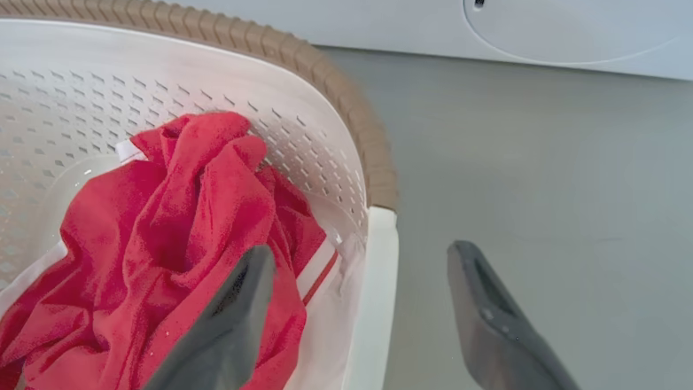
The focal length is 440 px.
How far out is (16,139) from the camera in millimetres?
263

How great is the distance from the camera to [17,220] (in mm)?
282

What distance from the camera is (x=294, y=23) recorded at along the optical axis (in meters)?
0.256

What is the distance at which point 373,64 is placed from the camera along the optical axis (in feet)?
0.949

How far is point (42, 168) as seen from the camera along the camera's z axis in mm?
283

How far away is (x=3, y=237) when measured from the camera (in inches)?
10.76

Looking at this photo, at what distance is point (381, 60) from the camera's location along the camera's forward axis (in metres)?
0.288
